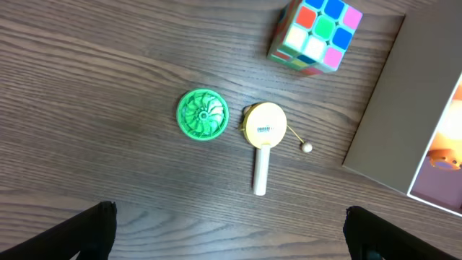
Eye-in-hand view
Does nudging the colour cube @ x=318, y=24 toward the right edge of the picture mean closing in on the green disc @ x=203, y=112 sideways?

no

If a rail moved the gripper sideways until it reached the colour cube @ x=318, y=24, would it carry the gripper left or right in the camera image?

right

